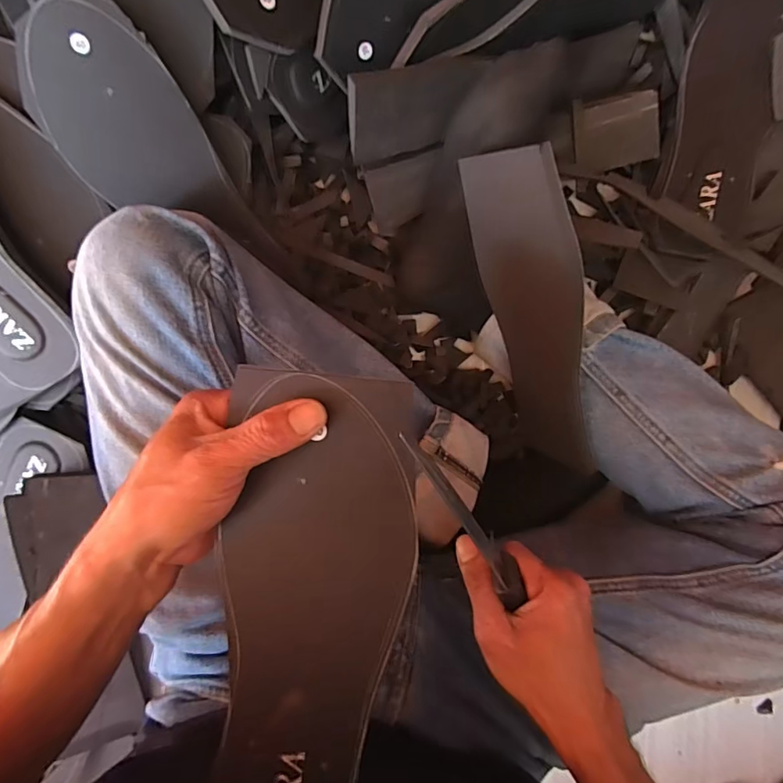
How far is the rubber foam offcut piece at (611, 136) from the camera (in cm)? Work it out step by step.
Edge pixels: (572, 130), (659, 130)
True size: about 7.7 cm
Size in the image = 659 - 572 = 87 px
Focal length: about 480 px
Depth = focal length * true size / size in the image = 480 * 7.7 / 87 = 42.5 cm
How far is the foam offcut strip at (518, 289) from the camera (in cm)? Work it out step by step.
Edge pixels: (503, 150), (585, 474)
True size: about 26.2 cm
Size in the image = sqrt((585 - 503)^2 + (474 - 150)^2) = 334 px
Depth = focal length * true size / size in the image = 480 * 26.2 / 334 = 37.7 cm
